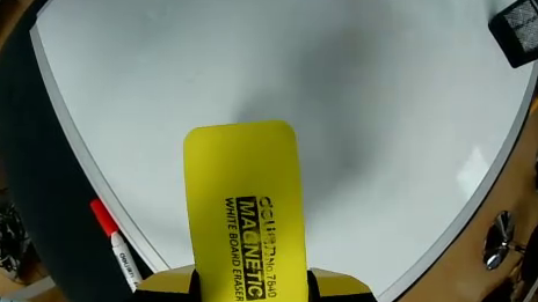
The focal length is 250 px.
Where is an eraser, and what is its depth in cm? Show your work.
Pixel: (247, 228)
Edges: (192, 244), (304, 234)
Apparent size = √((304 - 192)² + (244 - 234)²) = 112 px
True size ≈ 4.7 cm
Distance from the camera = focal length × true size / apparent size = 250 × 4.7 / 112 = 10.5 cm
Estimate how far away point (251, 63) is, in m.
0.189
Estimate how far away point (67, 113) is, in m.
0.203
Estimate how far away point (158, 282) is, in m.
0.088
